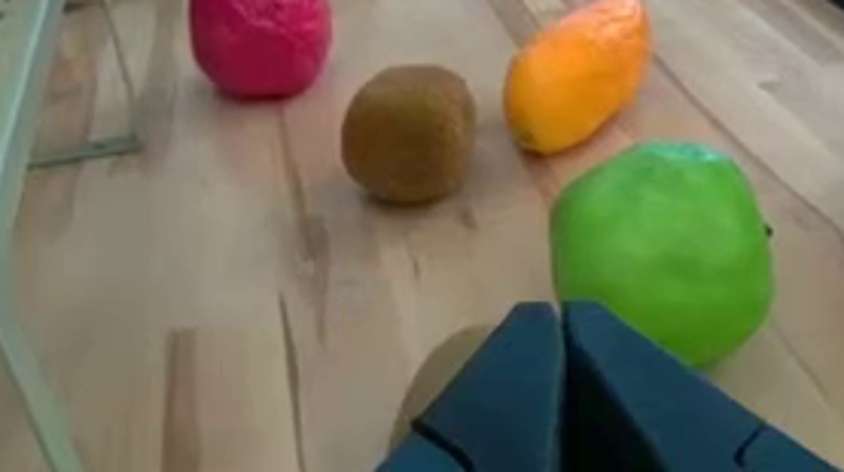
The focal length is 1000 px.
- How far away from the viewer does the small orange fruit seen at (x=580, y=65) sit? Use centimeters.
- 46.7 centimeters
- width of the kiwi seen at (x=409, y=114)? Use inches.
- 2.2 inches
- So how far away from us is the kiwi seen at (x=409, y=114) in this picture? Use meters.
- 0.421 meters
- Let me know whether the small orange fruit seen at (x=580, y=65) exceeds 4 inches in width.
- No
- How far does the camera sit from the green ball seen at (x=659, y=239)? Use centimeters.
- 30.9 centimeters
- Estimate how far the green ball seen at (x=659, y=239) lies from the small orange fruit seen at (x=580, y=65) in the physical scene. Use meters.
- 0.174 meters
